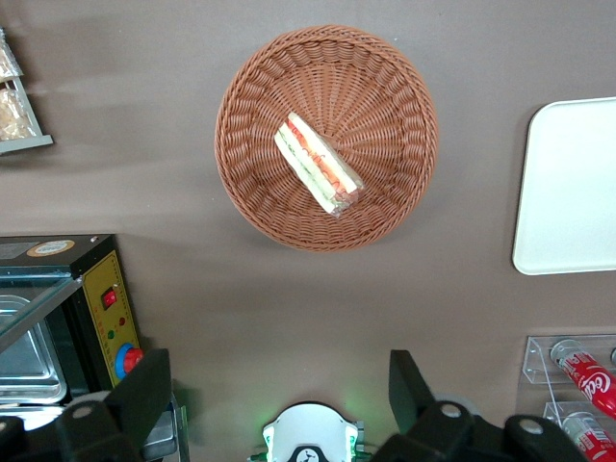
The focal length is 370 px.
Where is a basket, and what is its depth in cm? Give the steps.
Pixel: (349, 84)
Opposite edges: (326, 26), (326, 250)
Size in the image = 250 - 26 = 224 px
Physical size: about 29.1 cm
Depth = focal length * physical size / size in the image = 370 * 29.1 / 224 = 48.1 cm
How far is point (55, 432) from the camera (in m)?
0.099
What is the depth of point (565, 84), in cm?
50.3
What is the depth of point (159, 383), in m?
0.138
